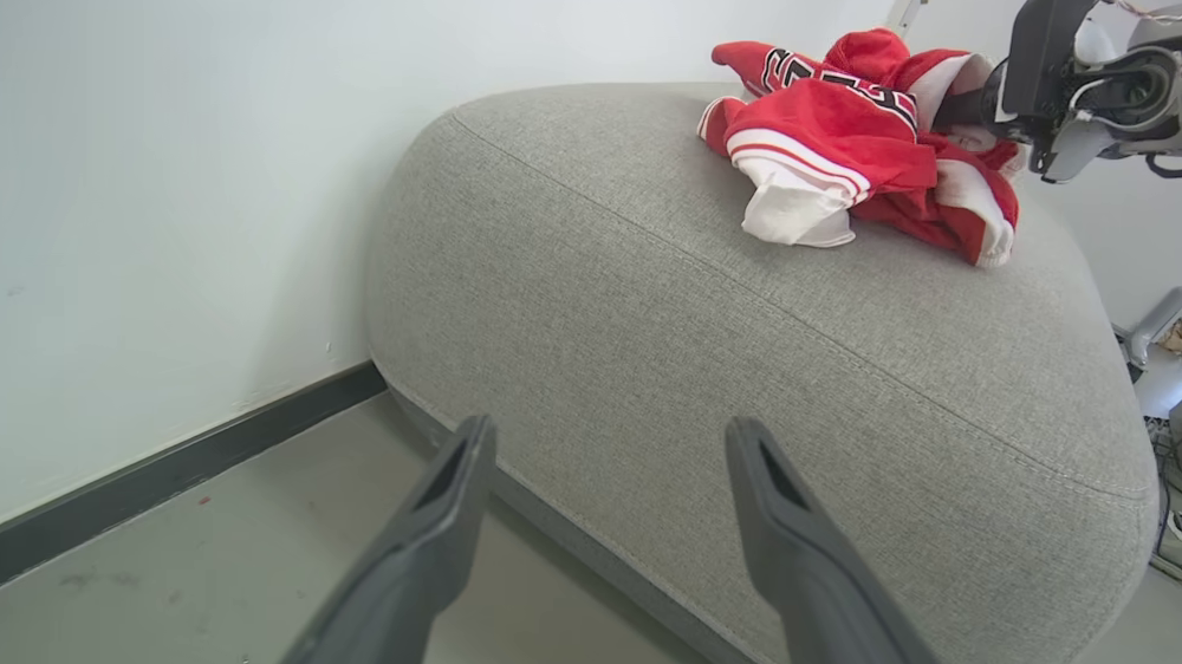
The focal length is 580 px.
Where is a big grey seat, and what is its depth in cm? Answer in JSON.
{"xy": [680, 318], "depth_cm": 32.8}
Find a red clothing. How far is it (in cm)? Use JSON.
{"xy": [857, 141], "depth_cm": 32.1}
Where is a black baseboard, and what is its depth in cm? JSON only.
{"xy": [111, 501], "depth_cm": 40.8}
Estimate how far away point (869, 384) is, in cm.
30.1
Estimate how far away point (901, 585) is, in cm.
30.9
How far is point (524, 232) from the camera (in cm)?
35.7
